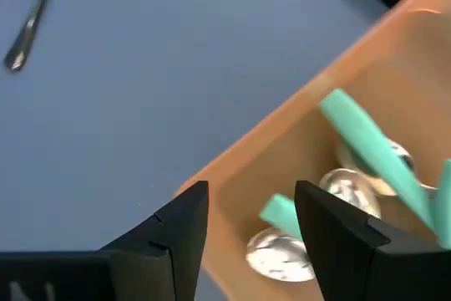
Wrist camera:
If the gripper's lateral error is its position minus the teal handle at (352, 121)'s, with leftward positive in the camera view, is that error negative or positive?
Positive.
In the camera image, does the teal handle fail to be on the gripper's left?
Yes.
